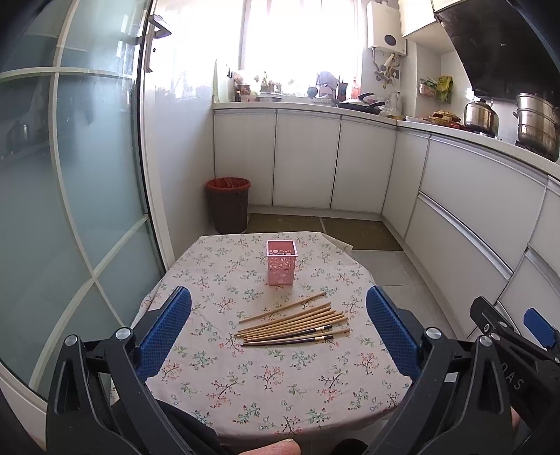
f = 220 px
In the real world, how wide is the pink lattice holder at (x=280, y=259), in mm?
About 68 mm
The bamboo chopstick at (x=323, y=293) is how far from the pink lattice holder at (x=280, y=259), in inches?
About 5.9 in
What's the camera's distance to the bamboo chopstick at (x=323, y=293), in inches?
About 21.7 in
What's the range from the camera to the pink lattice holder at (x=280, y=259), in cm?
About 53.6 cm
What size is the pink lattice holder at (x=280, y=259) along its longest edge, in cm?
About 12.3 cm
